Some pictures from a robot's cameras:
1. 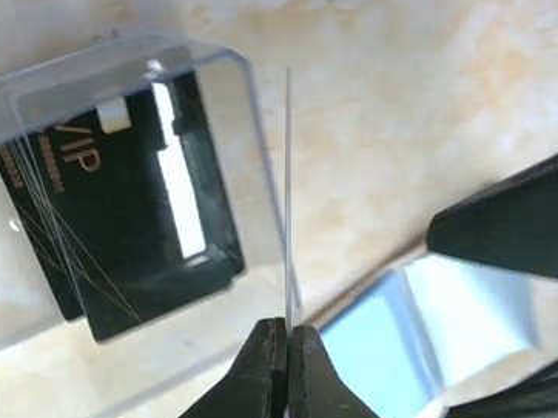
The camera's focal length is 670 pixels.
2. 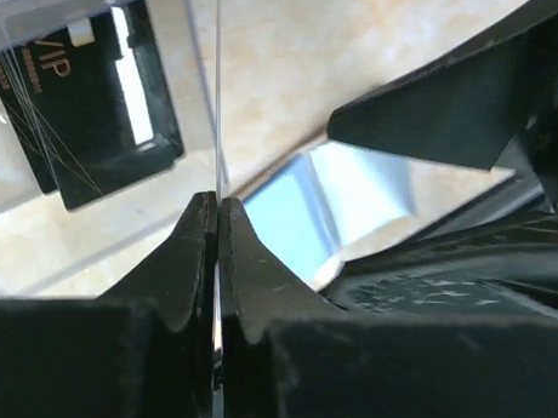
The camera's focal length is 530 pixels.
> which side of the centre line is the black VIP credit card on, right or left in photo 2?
left
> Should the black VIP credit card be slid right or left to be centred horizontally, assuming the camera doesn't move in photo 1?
right
